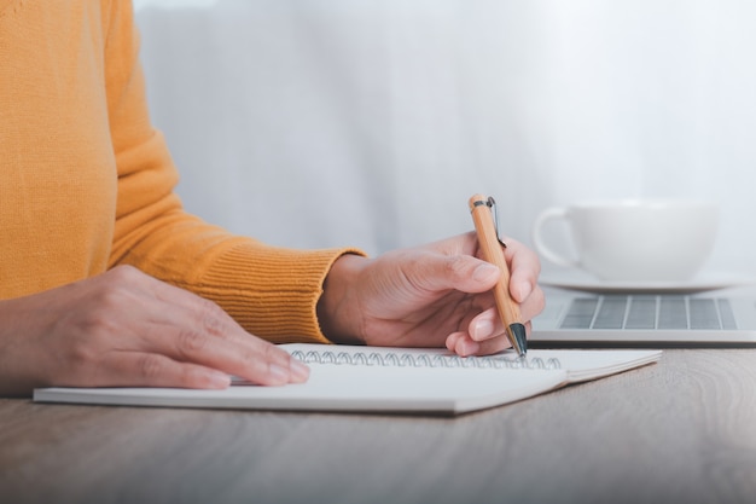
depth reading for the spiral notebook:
1.0 m
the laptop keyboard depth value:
1.4 m
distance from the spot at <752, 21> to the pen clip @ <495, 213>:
0.6 m
